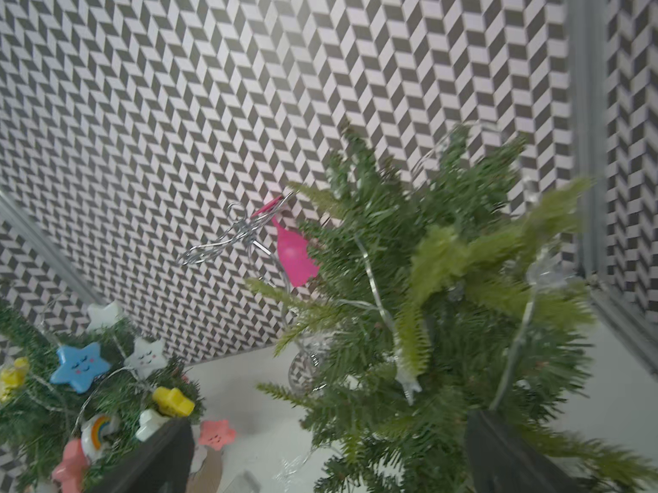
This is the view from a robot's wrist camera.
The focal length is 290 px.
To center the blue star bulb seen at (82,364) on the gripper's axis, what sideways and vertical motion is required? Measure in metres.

left by 0.282 metres, down by 0.192 metres

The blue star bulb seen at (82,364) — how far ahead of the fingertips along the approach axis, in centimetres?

21.4 centimetres

